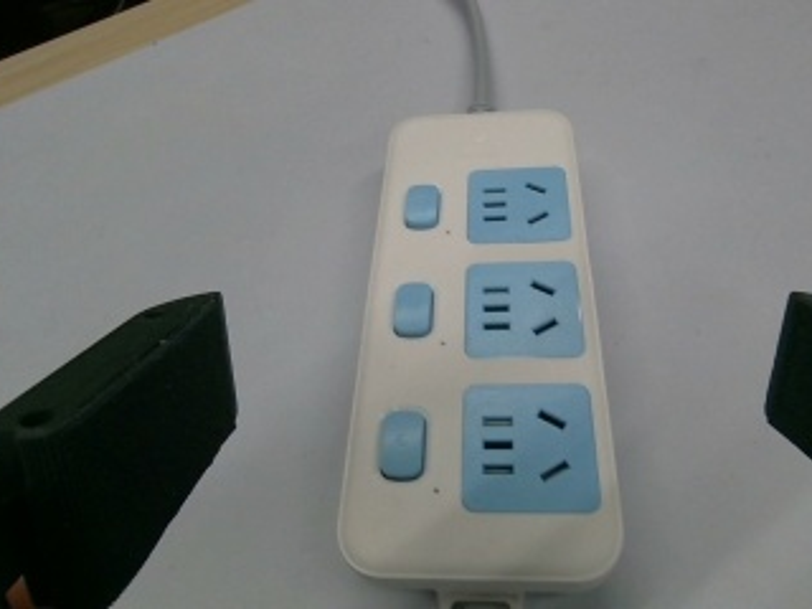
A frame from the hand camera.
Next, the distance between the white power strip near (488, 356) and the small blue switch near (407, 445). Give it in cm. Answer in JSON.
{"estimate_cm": 3.4}

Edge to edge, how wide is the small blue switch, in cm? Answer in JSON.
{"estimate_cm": 1.2}

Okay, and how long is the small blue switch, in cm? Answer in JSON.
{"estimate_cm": 1.8}

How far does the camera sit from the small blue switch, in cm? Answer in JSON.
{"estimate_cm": 14.5}

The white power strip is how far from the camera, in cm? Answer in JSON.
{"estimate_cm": 15.8}

